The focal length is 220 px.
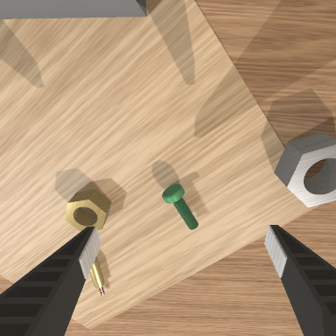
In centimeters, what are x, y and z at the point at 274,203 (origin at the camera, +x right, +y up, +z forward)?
(7.9, -2.6, 15.7)

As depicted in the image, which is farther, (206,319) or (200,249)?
(206,319)

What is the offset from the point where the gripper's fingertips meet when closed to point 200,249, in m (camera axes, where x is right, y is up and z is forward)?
(0.020, -0.035, 0.076)

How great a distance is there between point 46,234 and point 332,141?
0.689 feet

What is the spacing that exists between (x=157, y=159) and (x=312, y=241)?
0.144m

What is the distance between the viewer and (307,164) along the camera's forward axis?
12.1 centimetres

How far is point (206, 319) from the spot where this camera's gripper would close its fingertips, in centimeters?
17.3

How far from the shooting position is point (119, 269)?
0.635 feet

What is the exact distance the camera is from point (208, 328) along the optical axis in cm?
22.7

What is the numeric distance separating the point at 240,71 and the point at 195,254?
0.143m

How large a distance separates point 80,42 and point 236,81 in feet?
0.290

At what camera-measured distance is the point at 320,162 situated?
0.467ft

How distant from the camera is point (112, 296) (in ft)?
0.685

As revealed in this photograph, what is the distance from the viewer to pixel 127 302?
0.696 ft

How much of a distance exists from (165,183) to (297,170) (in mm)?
84

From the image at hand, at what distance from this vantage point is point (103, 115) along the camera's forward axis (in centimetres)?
13.6

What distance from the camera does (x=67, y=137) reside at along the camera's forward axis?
0.471 feet

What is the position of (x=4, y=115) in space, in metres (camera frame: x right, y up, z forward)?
(-0.100, 0.032, 0.140)

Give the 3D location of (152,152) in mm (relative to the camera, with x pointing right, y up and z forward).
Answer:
(-10, 10, 145)

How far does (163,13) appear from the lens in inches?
4.41

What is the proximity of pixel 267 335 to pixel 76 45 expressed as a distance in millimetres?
311
